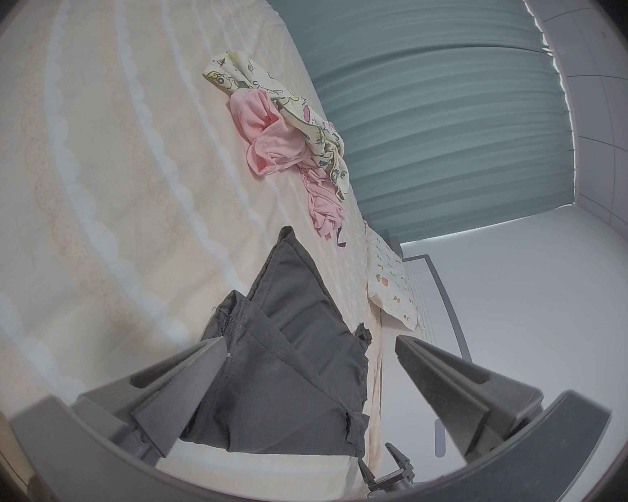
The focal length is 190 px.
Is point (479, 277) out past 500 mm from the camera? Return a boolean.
True

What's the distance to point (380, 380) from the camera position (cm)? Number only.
72.8

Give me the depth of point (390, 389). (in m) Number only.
0.673

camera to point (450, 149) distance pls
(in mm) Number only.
1178

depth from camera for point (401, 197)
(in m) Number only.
1.518

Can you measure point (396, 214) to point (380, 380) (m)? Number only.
1.364

